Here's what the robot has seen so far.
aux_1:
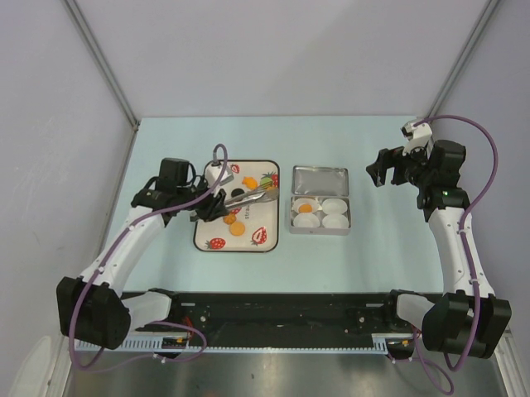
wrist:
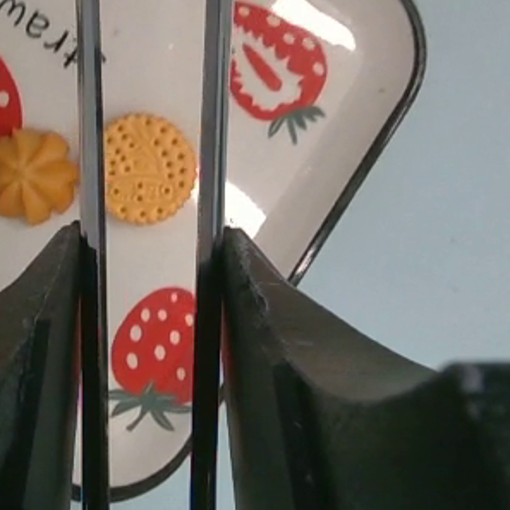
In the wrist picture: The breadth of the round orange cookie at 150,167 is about 3.9 centimeters.
